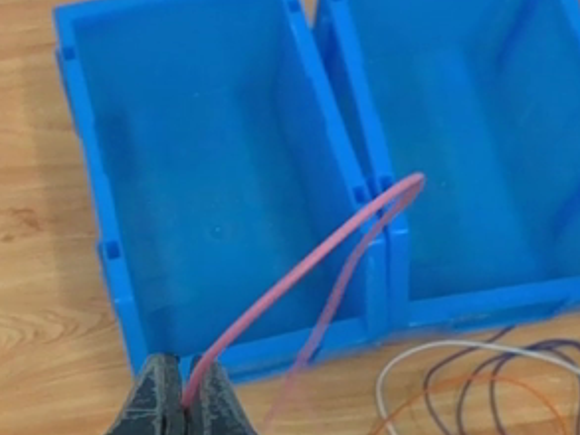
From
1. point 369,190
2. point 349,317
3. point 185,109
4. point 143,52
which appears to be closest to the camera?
point 369,190

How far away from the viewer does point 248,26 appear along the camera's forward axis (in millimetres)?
582

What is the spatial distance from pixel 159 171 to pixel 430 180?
0.191m

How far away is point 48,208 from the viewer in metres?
0.589

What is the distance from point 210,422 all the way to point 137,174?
50.6 cm

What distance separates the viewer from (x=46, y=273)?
568 mm

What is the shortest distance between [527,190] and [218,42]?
237 millimetres

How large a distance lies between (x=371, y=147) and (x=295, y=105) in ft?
0.282

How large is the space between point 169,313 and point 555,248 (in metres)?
0.263

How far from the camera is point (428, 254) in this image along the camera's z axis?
1.944 ft

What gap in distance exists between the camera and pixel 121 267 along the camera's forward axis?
17.94 inches

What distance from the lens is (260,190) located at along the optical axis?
1.978 feet

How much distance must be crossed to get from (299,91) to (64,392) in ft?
0.801

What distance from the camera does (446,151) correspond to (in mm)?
628

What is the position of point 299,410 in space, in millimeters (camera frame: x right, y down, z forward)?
(5, 123, 541)

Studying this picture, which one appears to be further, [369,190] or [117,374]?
[117,374]

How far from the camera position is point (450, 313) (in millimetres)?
518

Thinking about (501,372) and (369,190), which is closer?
(369,190)

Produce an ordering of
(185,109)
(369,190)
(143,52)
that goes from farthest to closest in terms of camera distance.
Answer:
(185,109) → (143,52) → (369,190)

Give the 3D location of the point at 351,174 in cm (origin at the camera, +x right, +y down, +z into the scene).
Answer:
(3.3, -2.3, 49.0)

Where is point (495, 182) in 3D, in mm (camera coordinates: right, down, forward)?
(141, -23, 620)

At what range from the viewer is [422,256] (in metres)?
0.591

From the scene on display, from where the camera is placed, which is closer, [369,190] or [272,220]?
[369,190]
